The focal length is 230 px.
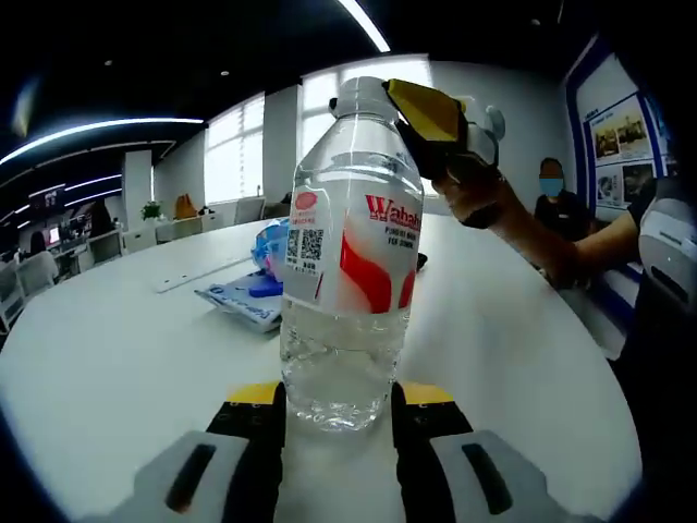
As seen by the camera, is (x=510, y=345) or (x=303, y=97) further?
(x=303, y=97)

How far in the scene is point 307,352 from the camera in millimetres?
90

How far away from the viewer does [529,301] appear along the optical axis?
9.80 inches

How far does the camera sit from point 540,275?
35.1cm

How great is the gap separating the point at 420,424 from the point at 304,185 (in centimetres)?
10.2

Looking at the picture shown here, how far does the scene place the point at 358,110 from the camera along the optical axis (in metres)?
0.09

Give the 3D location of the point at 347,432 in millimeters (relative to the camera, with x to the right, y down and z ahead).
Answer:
(2, 86, 109)

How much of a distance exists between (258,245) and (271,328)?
7.33 inches

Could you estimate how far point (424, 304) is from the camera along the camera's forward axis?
0.847 ft

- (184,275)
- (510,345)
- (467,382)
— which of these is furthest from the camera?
(184,275)

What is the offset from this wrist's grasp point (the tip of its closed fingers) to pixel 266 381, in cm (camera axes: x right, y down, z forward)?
(-5.2, 2.3, 2.1)

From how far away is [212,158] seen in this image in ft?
11.64

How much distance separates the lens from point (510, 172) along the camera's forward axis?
160.4 cm

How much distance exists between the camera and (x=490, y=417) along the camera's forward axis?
10.4 centimetres

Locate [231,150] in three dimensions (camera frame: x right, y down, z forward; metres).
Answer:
(-1.980, -2.242, 3.287)

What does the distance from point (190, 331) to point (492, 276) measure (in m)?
0.45

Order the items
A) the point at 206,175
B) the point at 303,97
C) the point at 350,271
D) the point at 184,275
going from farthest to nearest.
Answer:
the point at 206,175, the point at 303,97, the point at 184,275, the point at 350,271

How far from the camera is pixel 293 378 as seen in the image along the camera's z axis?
98 mm

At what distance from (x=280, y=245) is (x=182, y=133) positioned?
575.3 centimetres

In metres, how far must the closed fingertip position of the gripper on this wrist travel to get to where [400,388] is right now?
0.04

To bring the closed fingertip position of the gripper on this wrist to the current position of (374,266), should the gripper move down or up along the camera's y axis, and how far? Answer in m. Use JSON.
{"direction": "up", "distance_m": 0.055}

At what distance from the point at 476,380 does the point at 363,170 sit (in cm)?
15.7

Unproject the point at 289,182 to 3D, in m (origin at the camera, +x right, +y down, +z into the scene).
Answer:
(-0.734, -1.284, 2.872)

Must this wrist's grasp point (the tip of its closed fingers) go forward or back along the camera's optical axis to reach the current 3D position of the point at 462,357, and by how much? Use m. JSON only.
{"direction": "forward", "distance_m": 0.039}

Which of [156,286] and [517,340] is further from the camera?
[156,286]

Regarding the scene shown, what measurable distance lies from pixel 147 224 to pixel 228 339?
3666 millimetres

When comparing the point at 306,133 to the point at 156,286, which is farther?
the point at 306,133
